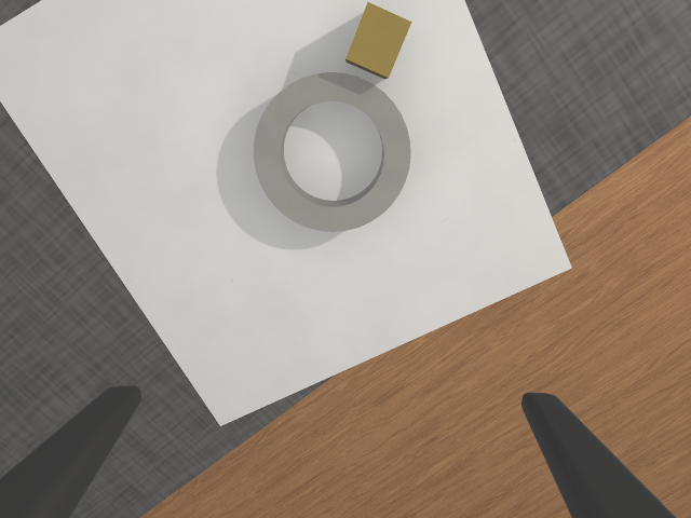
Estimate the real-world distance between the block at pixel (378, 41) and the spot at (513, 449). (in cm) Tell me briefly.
The distance is about 111.9 centimeters.

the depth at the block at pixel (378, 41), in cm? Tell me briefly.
34.4 centimeters.

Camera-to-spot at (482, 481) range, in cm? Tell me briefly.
It's roughly 125.0 centimeters from the lens.

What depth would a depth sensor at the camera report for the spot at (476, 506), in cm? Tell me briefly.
It's 127.2 centimeters away.

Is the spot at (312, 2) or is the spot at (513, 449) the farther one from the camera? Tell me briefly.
That would be the spot at (513, 449).

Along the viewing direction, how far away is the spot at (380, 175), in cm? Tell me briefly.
Maybe 38.5 centimeters.

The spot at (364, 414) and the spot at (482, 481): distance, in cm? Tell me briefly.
33.7 centimeters

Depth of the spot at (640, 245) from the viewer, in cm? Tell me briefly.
Its depth is about 107.1 centimeters.

